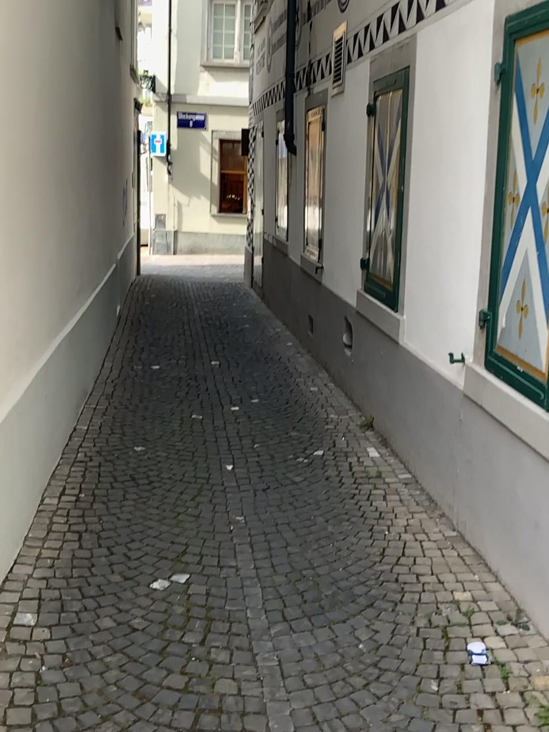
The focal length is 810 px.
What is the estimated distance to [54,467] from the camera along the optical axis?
4.71 m

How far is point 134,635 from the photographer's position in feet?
10.3

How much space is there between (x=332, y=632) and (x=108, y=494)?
5.74ft

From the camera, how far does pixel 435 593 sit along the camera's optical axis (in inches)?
136

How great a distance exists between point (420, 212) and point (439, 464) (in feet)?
4.68

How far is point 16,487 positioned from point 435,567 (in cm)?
191

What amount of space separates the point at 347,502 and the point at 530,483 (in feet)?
4.92

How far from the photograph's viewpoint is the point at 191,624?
3242 mm

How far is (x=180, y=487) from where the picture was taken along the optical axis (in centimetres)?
470

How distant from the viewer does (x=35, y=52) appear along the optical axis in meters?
3.80

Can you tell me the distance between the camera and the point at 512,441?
334 cm

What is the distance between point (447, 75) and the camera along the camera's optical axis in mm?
4042

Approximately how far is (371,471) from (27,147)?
270 centimetres

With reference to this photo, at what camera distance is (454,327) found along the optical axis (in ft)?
13.4

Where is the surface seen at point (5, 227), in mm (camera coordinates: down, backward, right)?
(-566, -3314, -1103)

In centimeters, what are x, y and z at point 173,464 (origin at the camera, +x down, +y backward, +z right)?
(60, -505, -63)

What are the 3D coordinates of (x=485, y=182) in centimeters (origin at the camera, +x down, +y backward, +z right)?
(-82, -356, 94)
